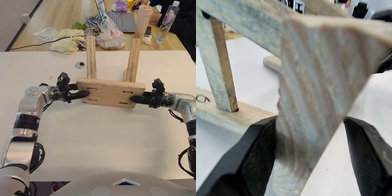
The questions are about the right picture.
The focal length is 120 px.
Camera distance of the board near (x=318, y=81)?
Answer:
57mm
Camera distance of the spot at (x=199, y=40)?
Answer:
112mm
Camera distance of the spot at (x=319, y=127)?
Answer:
62mm
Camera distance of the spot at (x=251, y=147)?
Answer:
59mm
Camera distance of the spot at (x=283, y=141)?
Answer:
74mm
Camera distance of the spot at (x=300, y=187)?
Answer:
83mm
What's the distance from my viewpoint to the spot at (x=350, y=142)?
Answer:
72mm
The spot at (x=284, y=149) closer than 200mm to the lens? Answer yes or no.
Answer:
yes
